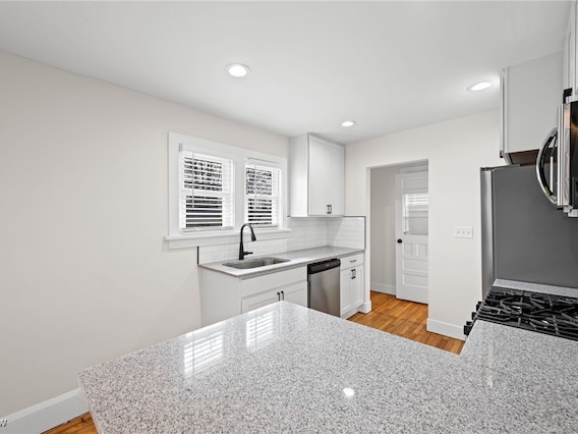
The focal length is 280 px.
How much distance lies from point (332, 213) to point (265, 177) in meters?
1.09

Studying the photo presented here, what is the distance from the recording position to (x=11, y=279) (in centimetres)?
165

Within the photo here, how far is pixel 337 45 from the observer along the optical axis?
5.63 feet

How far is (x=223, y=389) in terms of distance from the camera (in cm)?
72

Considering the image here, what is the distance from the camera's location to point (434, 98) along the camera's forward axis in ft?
8.41

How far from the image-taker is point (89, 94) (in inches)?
77.6

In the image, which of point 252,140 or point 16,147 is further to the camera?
point 252,140

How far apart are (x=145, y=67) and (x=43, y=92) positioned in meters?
0.68

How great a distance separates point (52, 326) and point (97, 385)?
5.06 ft

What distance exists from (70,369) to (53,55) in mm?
2096

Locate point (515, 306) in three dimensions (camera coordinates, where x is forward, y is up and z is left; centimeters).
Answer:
(144, -44, -112)

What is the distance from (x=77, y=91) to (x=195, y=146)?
37.7 inches

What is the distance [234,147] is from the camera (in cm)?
296

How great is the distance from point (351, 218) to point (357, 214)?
12cm

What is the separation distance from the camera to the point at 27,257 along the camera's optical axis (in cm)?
171

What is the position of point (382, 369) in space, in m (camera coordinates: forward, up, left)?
(0.83, -0.45, -0.27)

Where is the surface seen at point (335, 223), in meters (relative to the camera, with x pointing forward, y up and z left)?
(4.28, -0.10, -0.69)

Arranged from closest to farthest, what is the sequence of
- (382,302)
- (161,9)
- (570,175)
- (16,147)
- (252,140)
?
(570,175)
(161,9)
(16,147)
(252,140)
(382,302)

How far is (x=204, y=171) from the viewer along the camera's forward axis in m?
2.71

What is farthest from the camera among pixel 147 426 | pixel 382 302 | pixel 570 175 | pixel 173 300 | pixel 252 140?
pixel 382 302

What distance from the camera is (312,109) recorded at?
108 inches

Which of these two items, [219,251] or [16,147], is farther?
[219,251]

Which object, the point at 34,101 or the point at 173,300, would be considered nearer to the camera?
the point at 34,101
